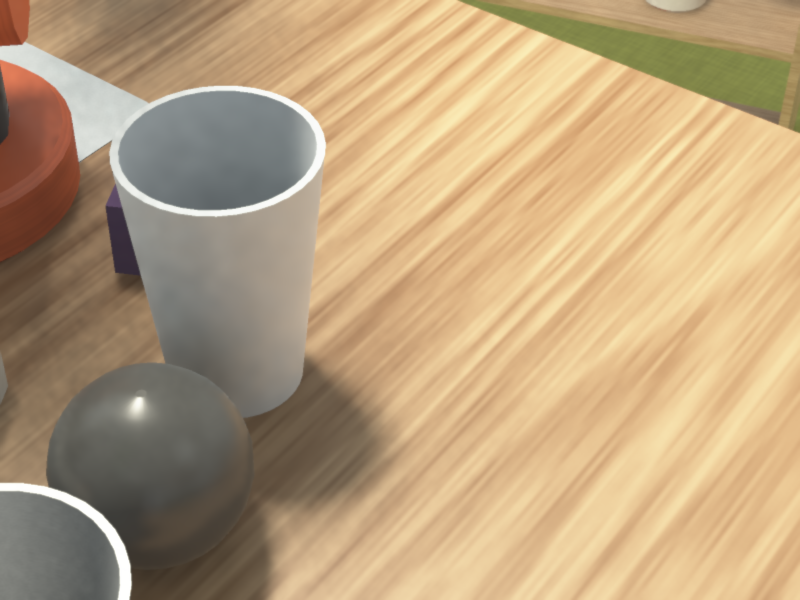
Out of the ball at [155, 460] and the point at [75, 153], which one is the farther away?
the point at [75, 153]
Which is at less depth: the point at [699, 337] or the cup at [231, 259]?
the cup at [231, 259]
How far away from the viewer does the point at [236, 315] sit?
586 millimeters
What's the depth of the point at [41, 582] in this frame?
524 millimeters
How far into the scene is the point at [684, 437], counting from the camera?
626 millimeters
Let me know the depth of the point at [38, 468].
611 millimeters
